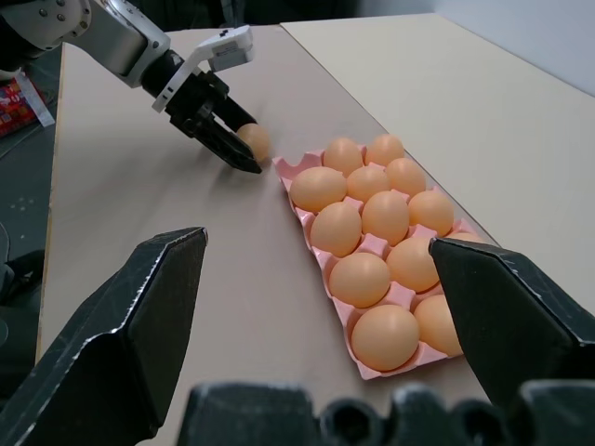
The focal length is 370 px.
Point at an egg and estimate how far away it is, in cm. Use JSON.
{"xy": [385, 334], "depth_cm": 23.1}
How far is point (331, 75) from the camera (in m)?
0.604
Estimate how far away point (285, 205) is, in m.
0.368
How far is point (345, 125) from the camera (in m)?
0.489
